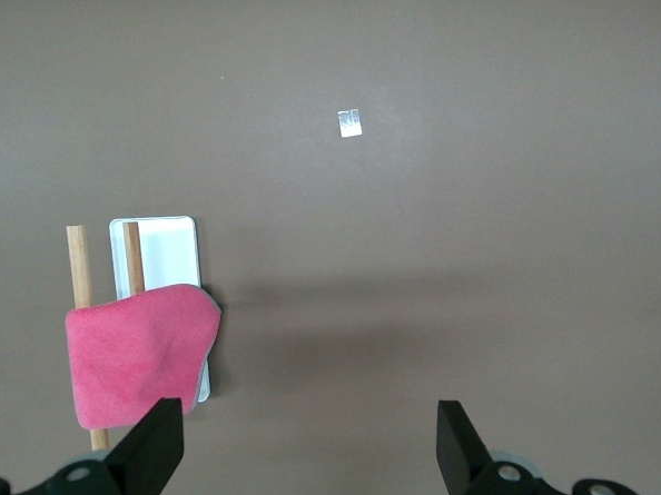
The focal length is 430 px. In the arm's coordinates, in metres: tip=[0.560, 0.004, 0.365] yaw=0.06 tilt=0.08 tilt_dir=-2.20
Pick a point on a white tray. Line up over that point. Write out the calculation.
White tray: pixel (169, 239)
Spot straight below the gripper: (346, 250)
Error right in the picture: about -0.219 m
Error up in the picture: about 0.018 m
Picture right, in the arm's axes = (cos(yaw), sin(yaw)) = (cos(0.06), sin(0.06)) = (0.998, 0.060)
Picture up, in the arm's axes = (-sin(yaw), cos(yaw)) = (-0.060, 0.998)
Move = error right * picture right + error up * picture up = -0.219 * (0.998, 0.060) + 0.018 * (-0.060, 0.998) = (-0.220, 0.005) m
New position = tip + move = (0.560, 0.004) + (-0.220, 0.005) = (0.340, 0.009) m
Distance to move = sqrt((-0.220)^2 + 0.005^2) = 0.220 m
Lined up before moving (within 0.02 m)? 0.220 >= 0.02, so no
